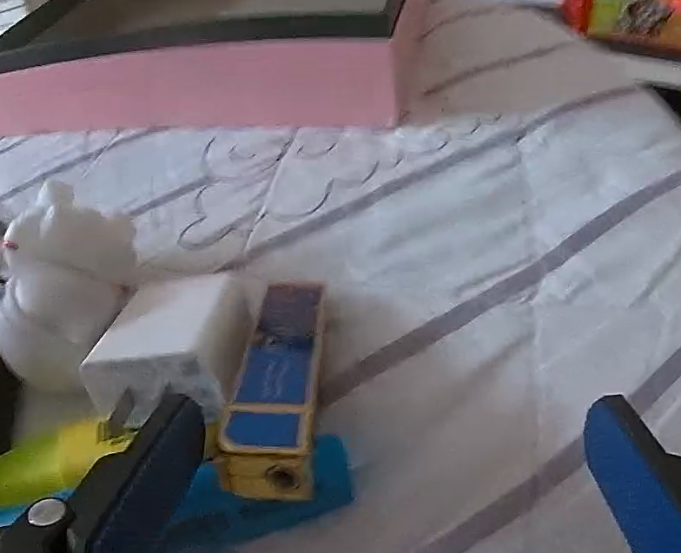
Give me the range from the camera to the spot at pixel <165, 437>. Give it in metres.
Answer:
Around 0.096 metres
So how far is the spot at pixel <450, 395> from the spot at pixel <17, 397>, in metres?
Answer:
Around 0.146 metres
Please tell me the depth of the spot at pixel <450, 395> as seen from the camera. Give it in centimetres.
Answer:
Around 14.8 centimetres
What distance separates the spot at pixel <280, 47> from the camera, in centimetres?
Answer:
Around 22.6 centimetres
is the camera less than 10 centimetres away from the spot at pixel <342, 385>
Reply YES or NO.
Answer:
NO
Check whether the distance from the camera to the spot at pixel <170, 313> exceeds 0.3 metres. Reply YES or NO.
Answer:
NO
